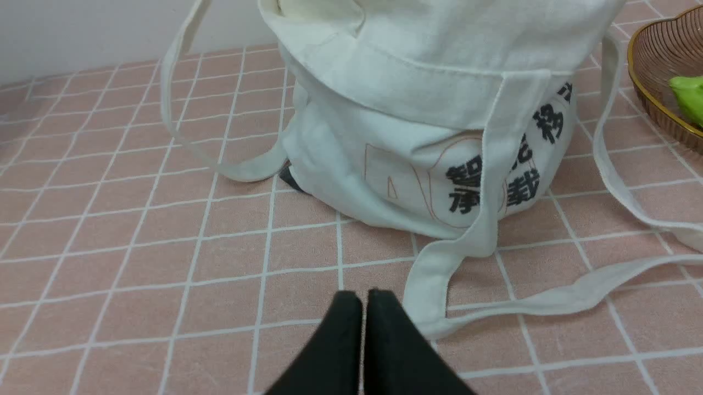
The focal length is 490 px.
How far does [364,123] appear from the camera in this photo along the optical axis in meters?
0.22

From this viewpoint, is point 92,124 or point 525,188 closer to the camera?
point 525,188

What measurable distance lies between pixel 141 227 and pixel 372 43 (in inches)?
8.26

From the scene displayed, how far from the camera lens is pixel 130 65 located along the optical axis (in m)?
0.51

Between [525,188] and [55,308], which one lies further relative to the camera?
[55,308]

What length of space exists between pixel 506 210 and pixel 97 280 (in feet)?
0.79

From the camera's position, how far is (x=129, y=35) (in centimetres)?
50.5

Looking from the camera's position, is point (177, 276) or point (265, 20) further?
point (177, 276)

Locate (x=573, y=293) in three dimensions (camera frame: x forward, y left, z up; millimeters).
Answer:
(262, -115, -47)

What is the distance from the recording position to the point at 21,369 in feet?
0.86

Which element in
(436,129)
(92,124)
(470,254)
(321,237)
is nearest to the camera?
(436,129)

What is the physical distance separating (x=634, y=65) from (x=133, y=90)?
43.0cm

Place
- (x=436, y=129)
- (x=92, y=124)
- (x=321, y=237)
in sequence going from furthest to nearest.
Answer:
(x=92, y=124) > (x=321, y=237) > (x=436, y=129)

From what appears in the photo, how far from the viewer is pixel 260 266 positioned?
0.30m

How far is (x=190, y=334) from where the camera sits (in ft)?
0.88

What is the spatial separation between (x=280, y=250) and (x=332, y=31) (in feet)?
0.46

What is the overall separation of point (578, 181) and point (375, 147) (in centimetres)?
16.6

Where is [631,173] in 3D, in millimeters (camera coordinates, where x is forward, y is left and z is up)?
(329, -183, 20)

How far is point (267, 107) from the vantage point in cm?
42.6

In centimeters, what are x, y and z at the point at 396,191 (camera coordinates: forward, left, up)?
(24.6, -2.1, 0.6)

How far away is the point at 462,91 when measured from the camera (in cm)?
20.0

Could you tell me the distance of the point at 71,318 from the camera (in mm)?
283

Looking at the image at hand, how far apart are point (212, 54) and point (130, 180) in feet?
0.63
